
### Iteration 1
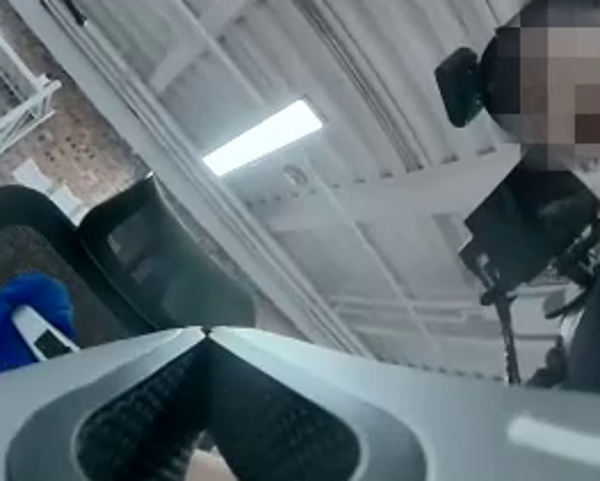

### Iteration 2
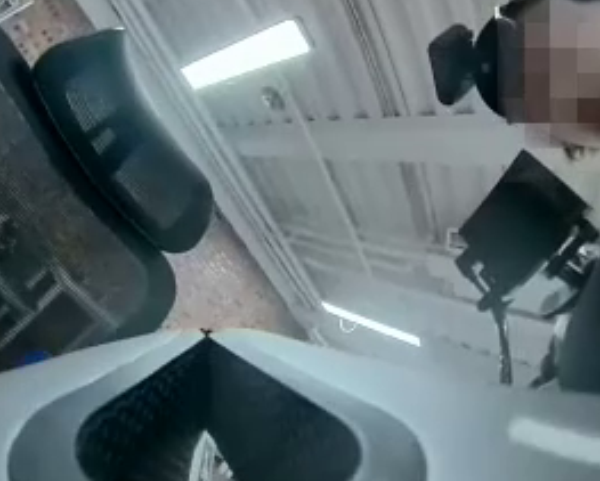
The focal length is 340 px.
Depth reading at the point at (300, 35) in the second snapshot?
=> About 1.47 m from the camera.
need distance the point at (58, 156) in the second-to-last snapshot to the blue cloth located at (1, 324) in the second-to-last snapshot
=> About 2.79 m, straight-line.
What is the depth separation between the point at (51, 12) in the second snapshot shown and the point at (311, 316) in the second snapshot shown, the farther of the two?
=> Close to 2.86 m.
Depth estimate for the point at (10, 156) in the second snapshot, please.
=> 0.27 m.
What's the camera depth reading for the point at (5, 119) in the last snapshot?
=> 0.25 m.
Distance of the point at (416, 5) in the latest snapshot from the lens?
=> Its depth is about 1.61 m.
